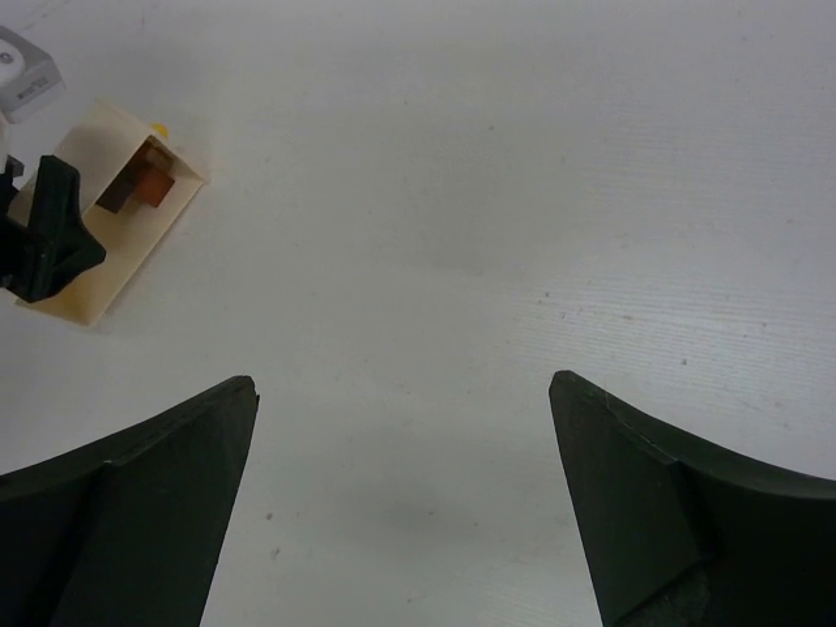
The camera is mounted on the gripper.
Question: As pictured, is the reddish-orange block at (158, 184) to the right or the left of the gripper fingers?
Answer: left

Question: what's the camera-frame offset from the dark brown block at (123, 191) to the reddish-orange block at (158, 184) (left/right, up/down, forward/back)? (Unit: m)
Answer: right 0.028 m; up 0.007 m; forward 0.006 m

Question: Holding the camera still, in which sideways direction must the tray at (110, 263) be moved to be centred in the image?
Answer: right

Question: Would the fingertips go beyond being level with the tray at (110, 263) if the gripper moved 0.1 m the way it points?
Answer: nope

